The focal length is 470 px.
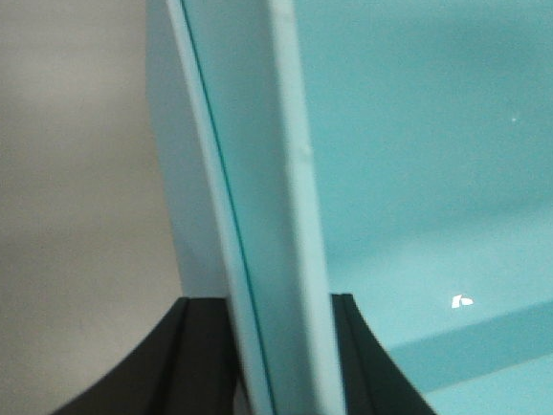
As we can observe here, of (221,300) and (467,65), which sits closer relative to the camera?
(221,300)

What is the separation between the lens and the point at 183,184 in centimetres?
15.4

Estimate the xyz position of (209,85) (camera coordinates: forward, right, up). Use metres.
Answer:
(0.109, -0.016, 0.029)

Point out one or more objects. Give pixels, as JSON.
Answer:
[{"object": "pale blue bins", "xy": [421, 172]}]

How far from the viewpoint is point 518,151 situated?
0.232m

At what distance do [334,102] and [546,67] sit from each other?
0.391ft

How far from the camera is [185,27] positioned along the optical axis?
11.5 centimetres

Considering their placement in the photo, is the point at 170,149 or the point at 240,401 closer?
the point at 240,401

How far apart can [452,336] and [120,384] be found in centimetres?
19.0

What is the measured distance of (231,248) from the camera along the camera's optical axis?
0.098 metres

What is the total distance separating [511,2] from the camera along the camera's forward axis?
0.237 meters

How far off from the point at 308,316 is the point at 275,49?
43mm

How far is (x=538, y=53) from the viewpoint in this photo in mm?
242

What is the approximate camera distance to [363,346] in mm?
85

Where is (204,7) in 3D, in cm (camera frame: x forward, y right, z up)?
(10.3, -1.6, 4.4)

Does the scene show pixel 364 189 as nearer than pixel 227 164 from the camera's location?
No

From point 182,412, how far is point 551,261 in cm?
22.8

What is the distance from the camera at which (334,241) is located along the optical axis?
0.228 metres
